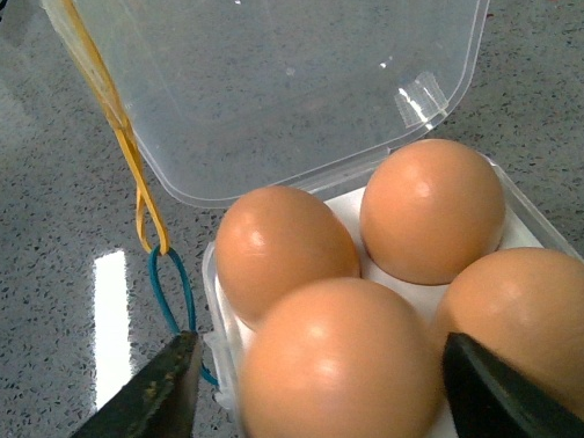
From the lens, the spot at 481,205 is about 0.123 meters away.
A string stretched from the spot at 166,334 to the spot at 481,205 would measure 0.121 meters.
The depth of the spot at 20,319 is 0.195 meters.
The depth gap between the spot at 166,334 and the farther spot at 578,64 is 0.055 meters.
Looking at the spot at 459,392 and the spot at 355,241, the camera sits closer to the spot at 459,392.
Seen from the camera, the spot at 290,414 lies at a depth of 0.081 meters.
